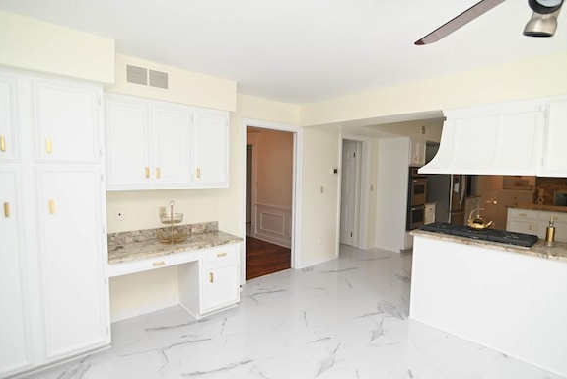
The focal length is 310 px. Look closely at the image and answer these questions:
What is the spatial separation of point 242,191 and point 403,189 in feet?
10.6

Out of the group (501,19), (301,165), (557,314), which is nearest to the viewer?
(501,19)

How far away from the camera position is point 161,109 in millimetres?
3083

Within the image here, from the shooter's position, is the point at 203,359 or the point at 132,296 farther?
the point at 132,296

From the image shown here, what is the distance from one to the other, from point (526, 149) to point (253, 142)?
509 cm

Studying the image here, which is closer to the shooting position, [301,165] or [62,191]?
[62,191]

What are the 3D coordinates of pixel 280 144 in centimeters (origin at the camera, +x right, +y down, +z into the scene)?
(-6, -89, 626)

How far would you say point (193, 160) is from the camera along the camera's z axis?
3.33 m

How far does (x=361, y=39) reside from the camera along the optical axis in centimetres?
242

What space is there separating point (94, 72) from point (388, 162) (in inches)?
198

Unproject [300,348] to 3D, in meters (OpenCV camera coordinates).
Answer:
(0.15, 1.40, 2.71)

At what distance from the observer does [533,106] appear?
8.90 feet

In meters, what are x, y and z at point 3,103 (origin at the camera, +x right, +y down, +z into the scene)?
(-1.89, -0.58, 2.11)

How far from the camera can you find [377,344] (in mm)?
2802

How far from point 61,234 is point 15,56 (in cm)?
127

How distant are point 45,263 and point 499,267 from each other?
371cm

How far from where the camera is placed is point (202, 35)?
239 cm

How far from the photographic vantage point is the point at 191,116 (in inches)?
130

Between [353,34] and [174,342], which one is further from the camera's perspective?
[174,342]

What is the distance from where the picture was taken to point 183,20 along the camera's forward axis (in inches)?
85.1

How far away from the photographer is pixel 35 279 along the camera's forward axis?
7.48 ft

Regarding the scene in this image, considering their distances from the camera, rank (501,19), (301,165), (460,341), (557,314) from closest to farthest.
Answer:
1. (501,19)
2. (557,314)
3. (460,341)
4. (301,165)

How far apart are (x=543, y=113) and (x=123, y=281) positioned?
4189mm
